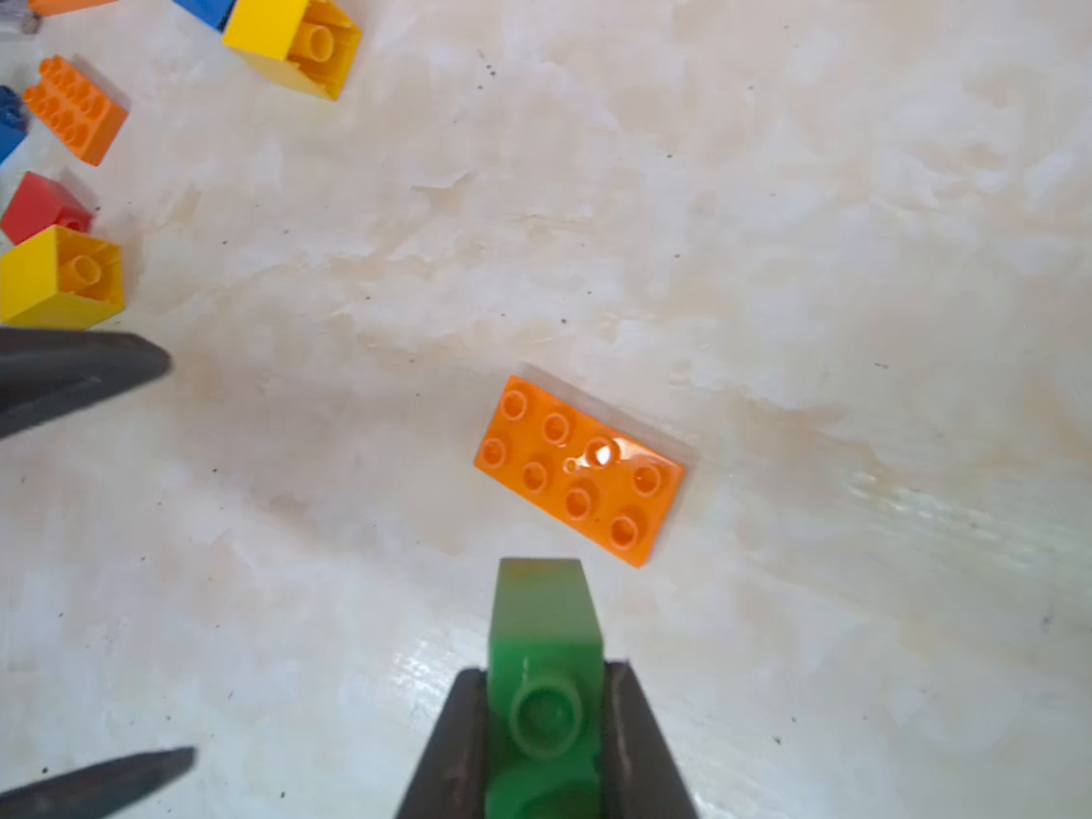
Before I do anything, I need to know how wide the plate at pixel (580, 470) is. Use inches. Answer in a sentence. For the plate at pixel (580, 470), the width is 1.3 inches.
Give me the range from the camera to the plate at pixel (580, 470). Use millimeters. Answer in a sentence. From the lens, the plate at pixel (580, 470) is about 205 millimeters away.
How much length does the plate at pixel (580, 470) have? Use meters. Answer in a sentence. End to end, the plate at pixel (580, 470) spans about 0.063 meters.
